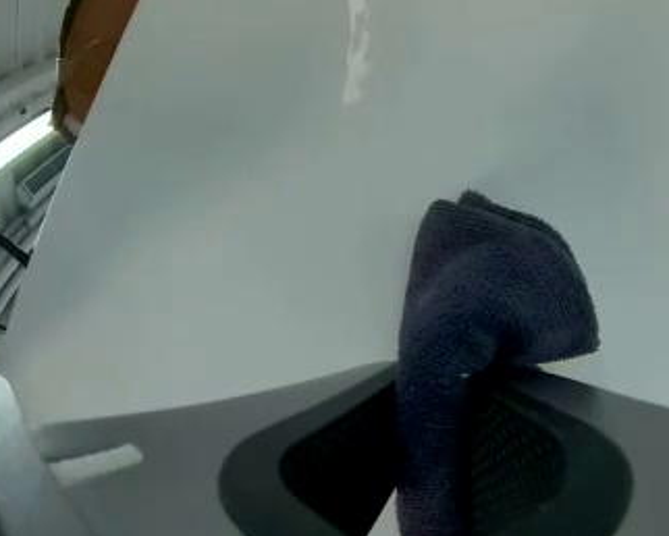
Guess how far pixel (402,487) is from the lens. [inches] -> From the lens, pixel (402,487) is about 4.1 inches away.
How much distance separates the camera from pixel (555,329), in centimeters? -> Seen from the camera, pixel (555,329) lies at a depth of 7.8 centimeters.
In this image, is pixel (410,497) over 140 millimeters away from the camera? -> No
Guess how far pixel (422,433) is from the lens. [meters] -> Looking through the camera, pixel (422,433) is about 0.094 meters away.
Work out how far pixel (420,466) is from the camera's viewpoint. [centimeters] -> Pixel (420,466) has a depth from the camera of 9.7 centimeters.
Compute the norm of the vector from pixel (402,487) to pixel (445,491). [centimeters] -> distance from pixel (402,487) to pixel (445,491) is roughly 1.5 centimeters
